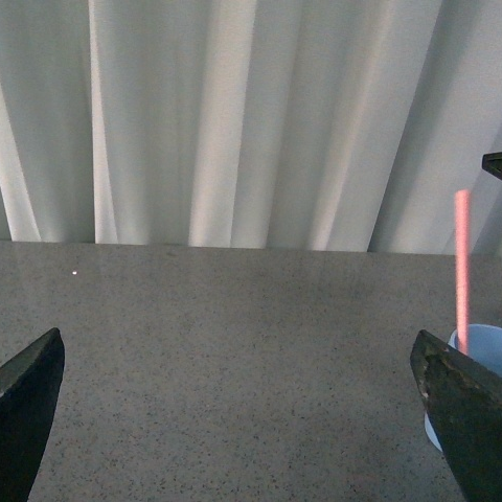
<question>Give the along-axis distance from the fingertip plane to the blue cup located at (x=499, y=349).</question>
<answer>Around 18.8 cm forward.</answer>
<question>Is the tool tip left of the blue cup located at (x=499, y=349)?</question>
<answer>yep</answer>
